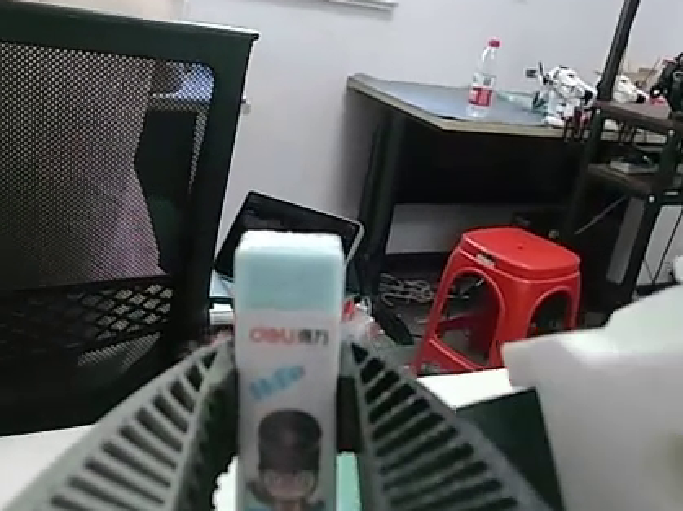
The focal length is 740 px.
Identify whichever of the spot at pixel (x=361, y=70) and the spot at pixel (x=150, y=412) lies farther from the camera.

The spot at pixel (x=361, y=70).

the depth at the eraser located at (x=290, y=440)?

0.4 feet.

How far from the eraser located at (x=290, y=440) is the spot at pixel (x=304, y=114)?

8.0 feet.

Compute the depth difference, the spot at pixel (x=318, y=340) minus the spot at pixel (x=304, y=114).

-7.9 feet.

